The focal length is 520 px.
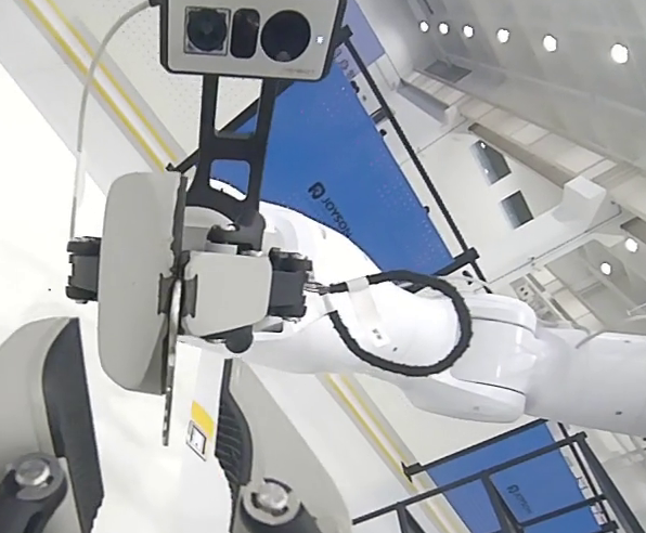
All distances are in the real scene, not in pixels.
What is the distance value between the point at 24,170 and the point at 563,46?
714.6cm

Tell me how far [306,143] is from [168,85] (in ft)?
2.49

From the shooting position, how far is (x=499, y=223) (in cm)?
674.8

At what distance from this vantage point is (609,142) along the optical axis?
21.150 feet

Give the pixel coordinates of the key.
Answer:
(171,359)

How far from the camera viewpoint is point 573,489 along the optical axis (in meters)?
3.36

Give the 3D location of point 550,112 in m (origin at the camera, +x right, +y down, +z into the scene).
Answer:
(2.458, -1.668, 7.038)

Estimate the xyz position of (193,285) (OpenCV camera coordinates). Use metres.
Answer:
(-0.032, 0.004, 0.134)

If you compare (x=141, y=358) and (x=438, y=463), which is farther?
(x=438, y=463)

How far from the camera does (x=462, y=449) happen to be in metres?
3.90

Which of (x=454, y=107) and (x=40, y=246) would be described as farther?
(x=454, y=107)

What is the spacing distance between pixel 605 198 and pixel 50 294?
252.60 inches

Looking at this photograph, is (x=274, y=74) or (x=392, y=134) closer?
(x=274, y=74)

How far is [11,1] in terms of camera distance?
2.29m

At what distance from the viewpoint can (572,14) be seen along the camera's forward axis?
6341mm

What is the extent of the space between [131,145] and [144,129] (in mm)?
108

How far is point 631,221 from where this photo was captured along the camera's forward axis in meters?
6.14

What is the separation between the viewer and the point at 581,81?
22.354ft
